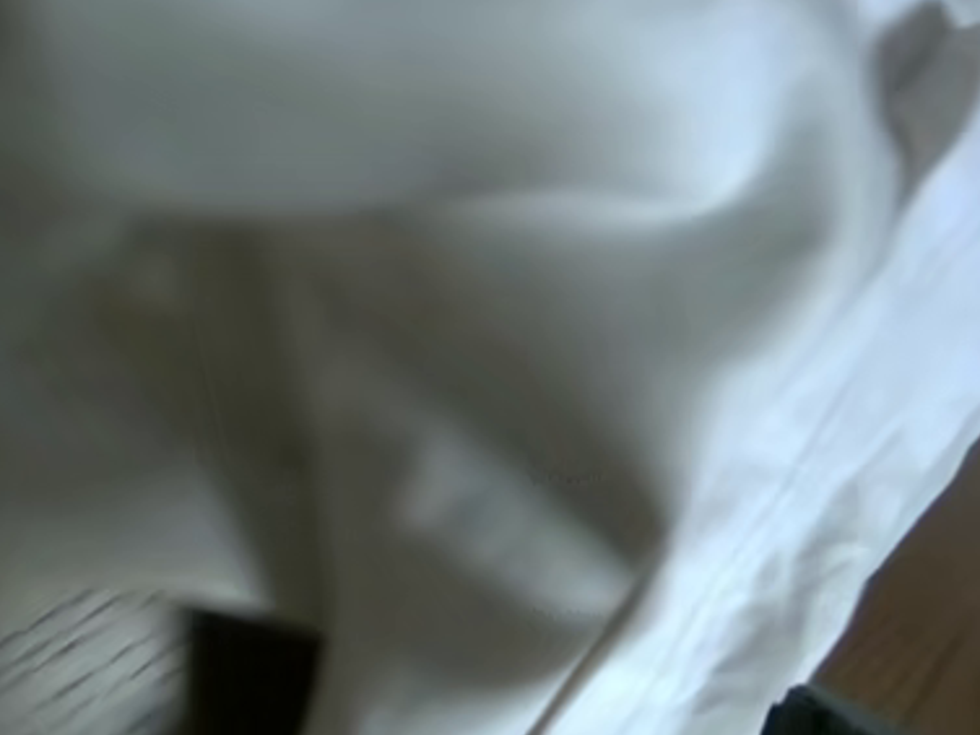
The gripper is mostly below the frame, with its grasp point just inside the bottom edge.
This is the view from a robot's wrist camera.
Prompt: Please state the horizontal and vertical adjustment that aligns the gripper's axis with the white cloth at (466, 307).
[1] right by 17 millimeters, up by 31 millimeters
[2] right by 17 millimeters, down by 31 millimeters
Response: 1

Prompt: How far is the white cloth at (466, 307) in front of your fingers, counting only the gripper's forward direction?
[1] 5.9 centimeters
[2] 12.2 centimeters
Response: 1

